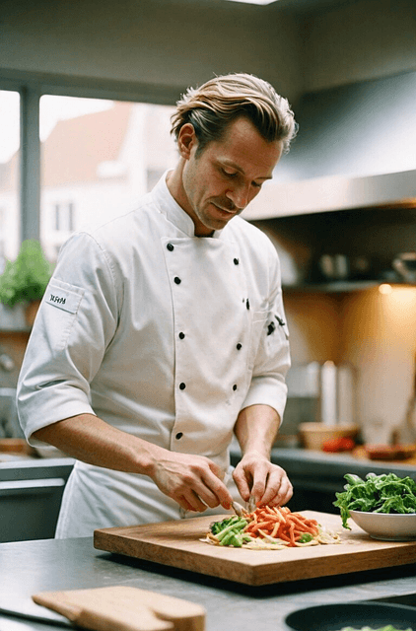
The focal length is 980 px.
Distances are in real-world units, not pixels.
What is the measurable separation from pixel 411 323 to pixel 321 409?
560 mm

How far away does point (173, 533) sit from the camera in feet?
6.64

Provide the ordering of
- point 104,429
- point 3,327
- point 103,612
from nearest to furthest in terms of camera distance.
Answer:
point 103,612 < point 104,429 < point 3,327

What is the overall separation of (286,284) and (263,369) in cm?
195

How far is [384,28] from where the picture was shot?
14.4ft

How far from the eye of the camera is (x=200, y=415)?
2.40 meters

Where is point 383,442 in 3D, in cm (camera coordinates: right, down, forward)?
(78, 56, 434)

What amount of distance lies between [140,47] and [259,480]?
275cm

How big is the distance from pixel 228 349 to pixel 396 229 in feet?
7.25

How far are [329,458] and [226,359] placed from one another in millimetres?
1625

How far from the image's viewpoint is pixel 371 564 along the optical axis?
183 centimetres

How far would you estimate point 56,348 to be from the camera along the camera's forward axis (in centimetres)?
220

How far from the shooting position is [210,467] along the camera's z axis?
79.9 inches

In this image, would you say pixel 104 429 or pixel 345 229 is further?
pixel 345 229

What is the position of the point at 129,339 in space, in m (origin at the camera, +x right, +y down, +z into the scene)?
(-0.19, 0.06, 2.33)

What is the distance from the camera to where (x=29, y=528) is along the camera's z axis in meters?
3.57

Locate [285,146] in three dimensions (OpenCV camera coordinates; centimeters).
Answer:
(18, -40, 233)

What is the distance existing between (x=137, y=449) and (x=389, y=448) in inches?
78.8

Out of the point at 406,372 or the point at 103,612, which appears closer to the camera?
the point at 103,612

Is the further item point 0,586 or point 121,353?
point 121,353

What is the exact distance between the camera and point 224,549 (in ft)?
6.04

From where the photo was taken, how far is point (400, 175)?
152 inches

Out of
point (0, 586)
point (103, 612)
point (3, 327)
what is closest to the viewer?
point (103, 612)
